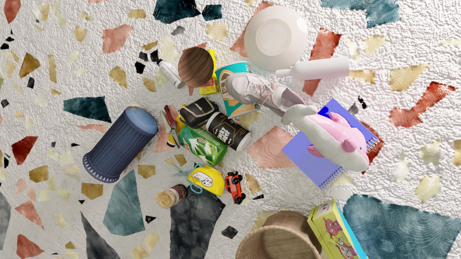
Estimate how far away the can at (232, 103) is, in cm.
96.8
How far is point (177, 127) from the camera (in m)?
1.052
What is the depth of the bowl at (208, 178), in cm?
102.2
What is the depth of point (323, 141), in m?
0.798
